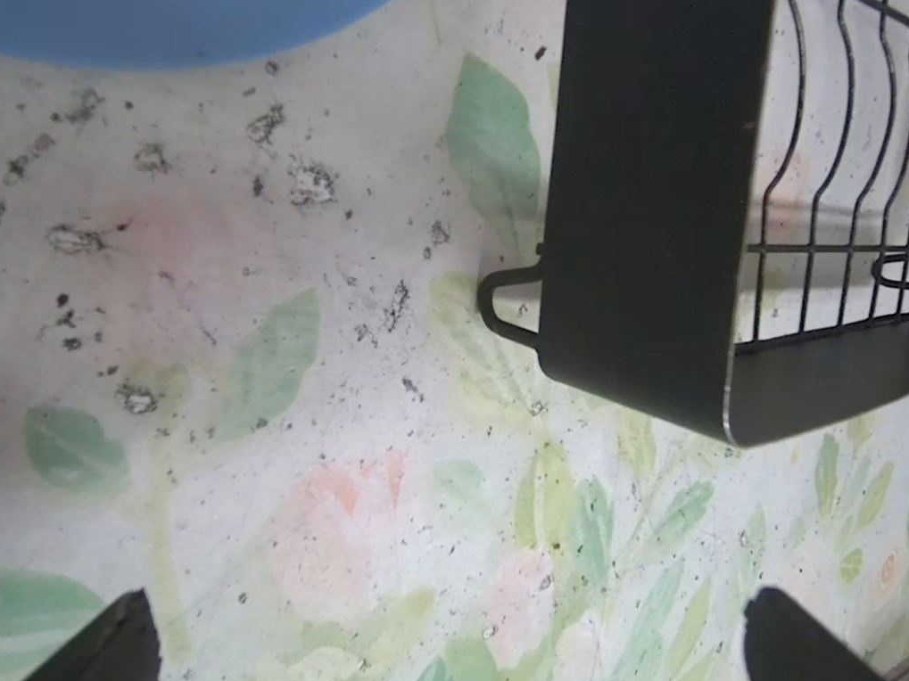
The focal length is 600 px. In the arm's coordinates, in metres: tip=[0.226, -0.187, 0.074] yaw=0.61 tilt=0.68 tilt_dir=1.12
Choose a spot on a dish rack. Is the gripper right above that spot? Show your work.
Dish rack: at (648, 49)
Going straight down, the gripper lands at: (294, 476)
Gap right in the image ≈ 0.057 m
Gap up in the image ≈ 0.091 m
Image right, in the arm's axes = (cos(yaw), sin(yaw)) = (cos(0.61), sin(0.61)) = (0.820, 0.573)
Image up, in the arm's axes = (-sin(yaw), cos(yaw)) = (-0.573, 0.820)
Move = gap right * image right + gap up * image up = 0.057 * (0.820, 0.573) + 0.091 * (-0.573, 0.820) = (-0.005, 0.107) m
Goal = tip + move = (0.226, -0.187) + (-0.005, 0.107) = (0.221, -0.080) m
Distance to move = sqrt((-0.005)^2 + 0.107^2) = 0.107 m
Lined up (within 0.02 m)? 0.107 >= 0.02, so no
